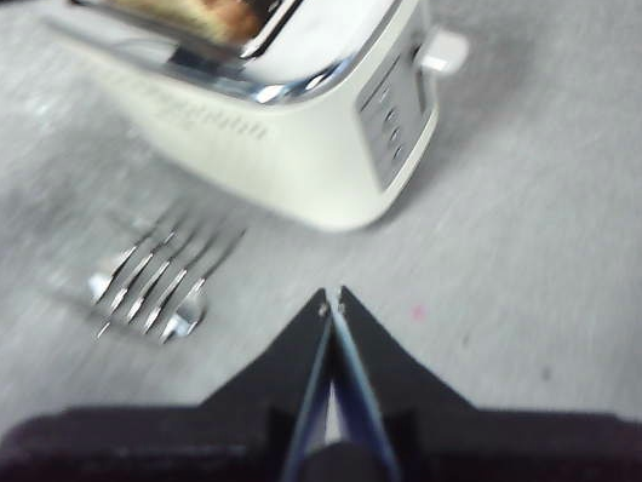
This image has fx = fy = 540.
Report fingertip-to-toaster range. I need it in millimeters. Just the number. 183
